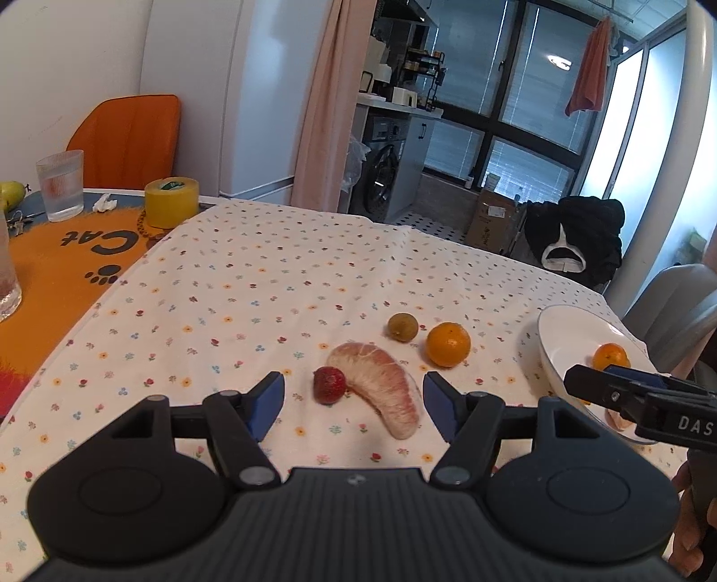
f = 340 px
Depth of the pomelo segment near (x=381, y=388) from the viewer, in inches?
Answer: It's 9.3 inches away.
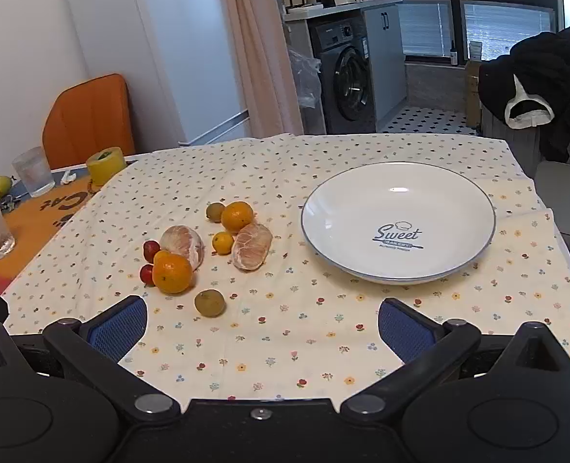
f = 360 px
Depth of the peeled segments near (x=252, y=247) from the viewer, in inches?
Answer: It's 15.6 inches away.
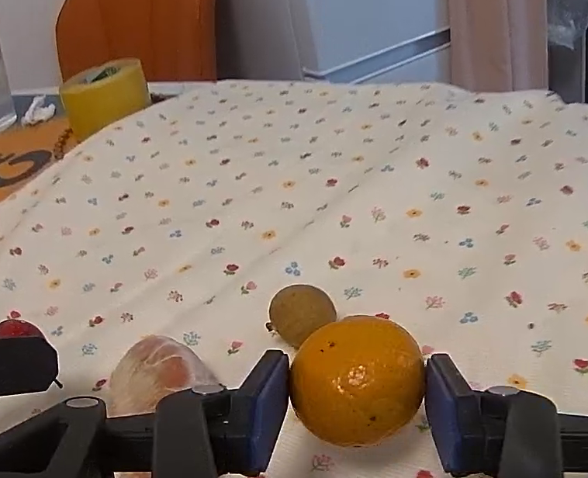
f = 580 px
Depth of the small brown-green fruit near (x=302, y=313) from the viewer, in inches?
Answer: It's 8.9 inches away.
